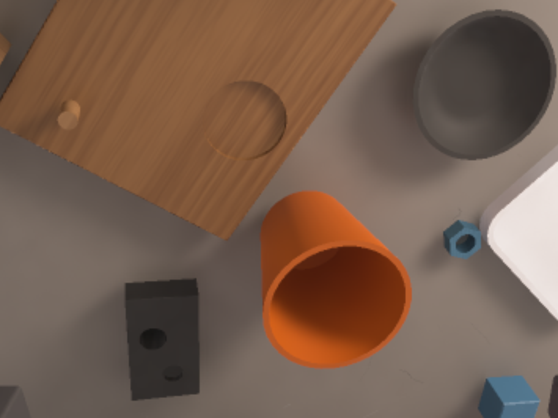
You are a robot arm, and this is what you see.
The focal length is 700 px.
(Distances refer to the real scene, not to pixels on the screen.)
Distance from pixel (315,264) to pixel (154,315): 0.09 m
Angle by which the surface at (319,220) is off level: 82°
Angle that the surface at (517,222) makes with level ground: 0°
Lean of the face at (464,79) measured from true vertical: 90°
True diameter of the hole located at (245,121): 0.04 m
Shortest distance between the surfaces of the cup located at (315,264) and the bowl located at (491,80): 0.05 m
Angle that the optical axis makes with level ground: 61°
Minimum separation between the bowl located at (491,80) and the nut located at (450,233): 0.05 m
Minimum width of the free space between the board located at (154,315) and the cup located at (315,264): 0.04 m
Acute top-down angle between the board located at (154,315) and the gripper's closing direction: 84°
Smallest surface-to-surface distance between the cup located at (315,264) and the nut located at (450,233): 0.06 m
